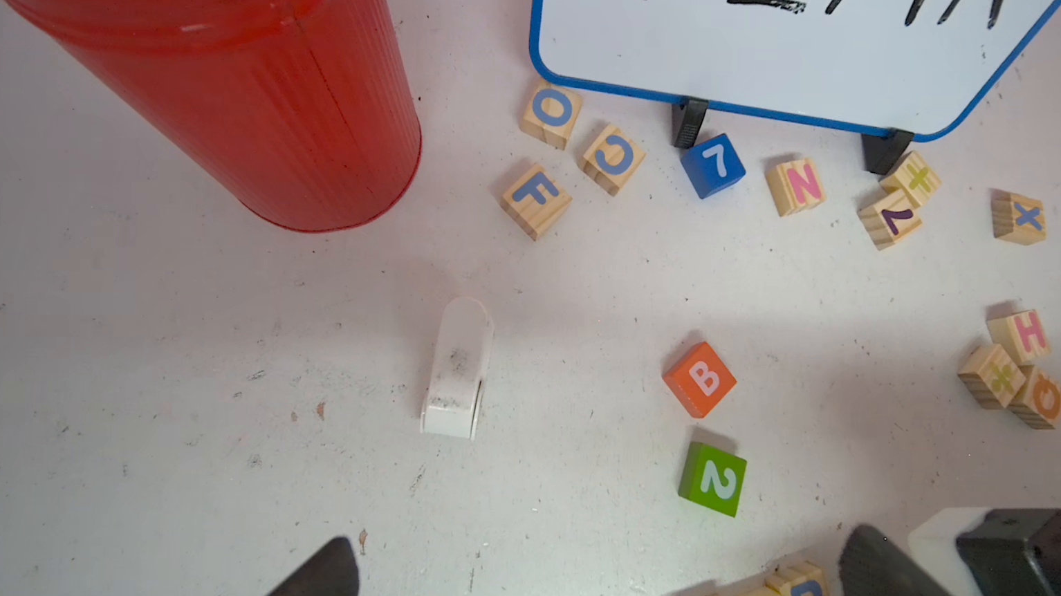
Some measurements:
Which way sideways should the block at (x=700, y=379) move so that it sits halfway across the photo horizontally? left
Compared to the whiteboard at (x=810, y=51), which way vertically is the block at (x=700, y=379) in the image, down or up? down
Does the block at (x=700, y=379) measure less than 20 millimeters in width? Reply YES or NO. NO
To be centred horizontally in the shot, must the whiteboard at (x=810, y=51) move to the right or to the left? left
